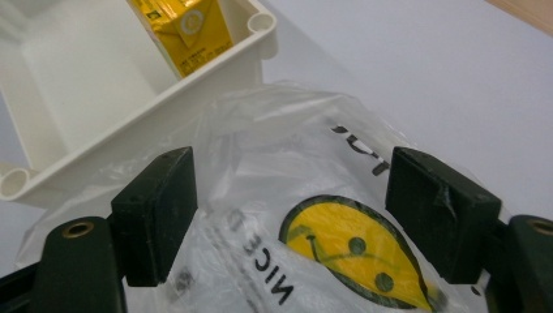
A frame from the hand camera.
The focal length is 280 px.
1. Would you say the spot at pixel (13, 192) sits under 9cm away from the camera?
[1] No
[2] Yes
1
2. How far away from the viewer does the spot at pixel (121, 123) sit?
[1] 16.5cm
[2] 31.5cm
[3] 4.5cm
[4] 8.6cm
1
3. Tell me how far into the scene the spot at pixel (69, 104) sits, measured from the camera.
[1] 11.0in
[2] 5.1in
1
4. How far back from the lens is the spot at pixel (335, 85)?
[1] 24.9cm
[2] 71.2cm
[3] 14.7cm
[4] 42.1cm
1
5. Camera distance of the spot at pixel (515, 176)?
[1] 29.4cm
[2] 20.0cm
2
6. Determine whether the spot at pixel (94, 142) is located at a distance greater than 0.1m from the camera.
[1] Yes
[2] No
1
